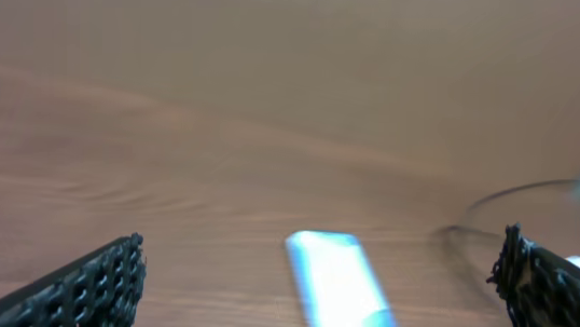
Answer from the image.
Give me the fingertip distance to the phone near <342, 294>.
316 mm from the fingertips.

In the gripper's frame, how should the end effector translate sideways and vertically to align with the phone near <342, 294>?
It's 35 mm right and 249 mm down in the gripper's frame.

